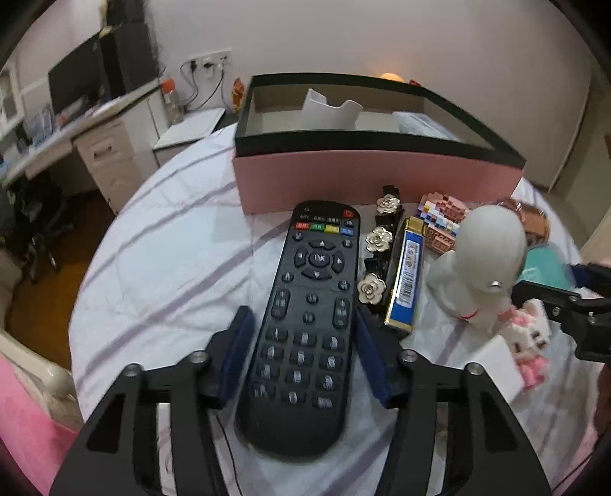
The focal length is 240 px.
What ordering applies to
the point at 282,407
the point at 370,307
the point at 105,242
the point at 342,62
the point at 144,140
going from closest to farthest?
the point at 282,407 → the point at 370,307 → the point at 105,242 → the point at 144,140 → the point at 342,62

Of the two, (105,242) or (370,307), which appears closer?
(370,307)

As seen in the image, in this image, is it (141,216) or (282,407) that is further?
(141,216)

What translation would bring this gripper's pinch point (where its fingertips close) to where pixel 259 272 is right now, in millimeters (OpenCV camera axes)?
(-23, -23, 2)

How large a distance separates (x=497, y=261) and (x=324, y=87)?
328mm

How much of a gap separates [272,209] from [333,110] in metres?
0.100

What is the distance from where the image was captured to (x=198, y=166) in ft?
0.671

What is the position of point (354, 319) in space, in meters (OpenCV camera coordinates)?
(0.026, 0.032, 0.106)

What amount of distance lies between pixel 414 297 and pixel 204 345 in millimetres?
107

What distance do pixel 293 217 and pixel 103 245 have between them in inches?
6.37

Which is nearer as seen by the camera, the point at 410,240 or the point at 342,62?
the point at 410,240

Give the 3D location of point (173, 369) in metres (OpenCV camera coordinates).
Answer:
(-0.044, 0.042, 0.066)

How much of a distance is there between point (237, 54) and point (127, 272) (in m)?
1.279

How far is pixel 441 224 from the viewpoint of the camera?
5.32 inches

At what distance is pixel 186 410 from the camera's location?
4.9 cm

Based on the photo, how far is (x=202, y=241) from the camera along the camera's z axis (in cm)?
14.6

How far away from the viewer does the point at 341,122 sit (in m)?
0.175

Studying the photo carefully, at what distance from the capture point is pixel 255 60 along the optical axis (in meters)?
0.906

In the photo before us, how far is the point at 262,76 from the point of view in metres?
0.264

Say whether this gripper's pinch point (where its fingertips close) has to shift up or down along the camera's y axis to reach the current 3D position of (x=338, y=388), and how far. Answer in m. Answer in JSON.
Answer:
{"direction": "down", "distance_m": 0.021}

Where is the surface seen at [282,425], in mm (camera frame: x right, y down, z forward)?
(-7, 67, 72)

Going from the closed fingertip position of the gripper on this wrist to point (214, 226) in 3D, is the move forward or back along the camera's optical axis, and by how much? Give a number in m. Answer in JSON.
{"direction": "forward", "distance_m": 0.025}

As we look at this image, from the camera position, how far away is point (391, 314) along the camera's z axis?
0.100 meters

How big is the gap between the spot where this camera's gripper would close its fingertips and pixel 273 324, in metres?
0.031

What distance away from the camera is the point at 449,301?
0.113 meters

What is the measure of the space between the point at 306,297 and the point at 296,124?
0.229 m

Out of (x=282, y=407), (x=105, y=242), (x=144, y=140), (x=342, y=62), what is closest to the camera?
(x=282, y=407)
